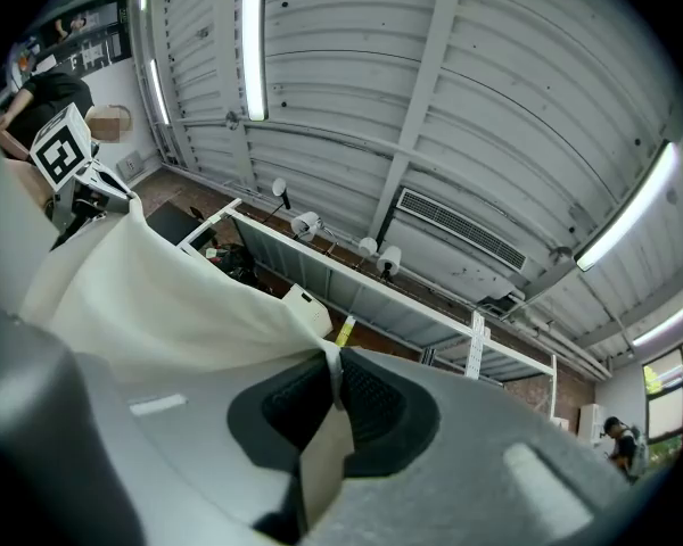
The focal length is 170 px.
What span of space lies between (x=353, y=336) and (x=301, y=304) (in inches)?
29.11

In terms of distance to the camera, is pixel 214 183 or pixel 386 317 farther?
pixel 214 183

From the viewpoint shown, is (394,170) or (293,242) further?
(394,170)

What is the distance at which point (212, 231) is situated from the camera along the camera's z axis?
3.878 feet

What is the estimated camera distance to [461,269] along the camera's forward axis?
1367mm

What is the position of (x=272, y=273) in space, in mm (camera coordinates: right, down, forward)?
(-666, 9, 1594)

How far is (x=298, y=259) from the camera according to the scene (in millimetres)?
1164

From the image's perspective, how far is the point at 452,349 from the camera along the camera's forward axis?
1.132 m

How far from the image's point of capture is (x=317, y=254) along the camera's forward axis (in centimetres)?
100.4

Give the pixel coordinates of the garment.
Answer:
(150, 306)

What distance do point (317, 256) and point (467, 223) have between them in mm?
1179

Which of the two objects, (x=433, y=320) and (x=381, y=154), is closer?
(x=433, y=320)

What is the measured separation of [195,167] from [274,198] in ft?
8.020

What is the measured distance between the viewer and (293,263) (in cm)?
126.5

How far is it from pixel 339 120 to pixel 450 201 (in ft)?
3.943

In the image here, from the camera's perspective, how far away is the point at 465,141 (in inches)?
35.05

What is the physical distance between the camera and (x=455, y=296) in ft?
5.021

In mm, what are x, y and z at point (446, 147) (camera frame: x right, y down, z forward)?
(801, -939, 988)
